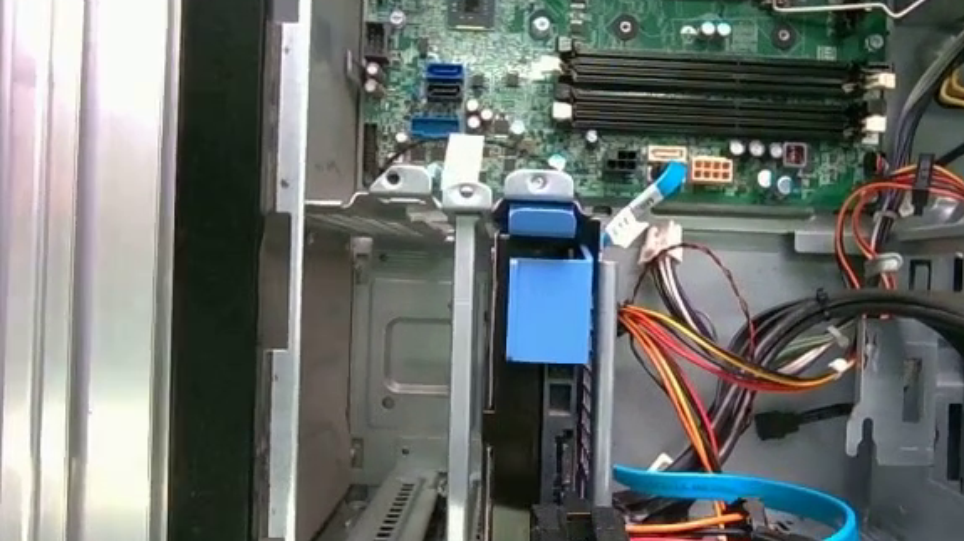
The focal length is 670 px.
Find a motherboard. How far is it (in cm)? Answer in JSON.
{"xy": [575, 17], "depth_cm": 30.5}
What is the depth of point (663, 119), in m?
0.30
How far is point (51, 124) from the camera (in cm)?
31.6
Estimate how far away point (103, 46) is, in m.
0.32
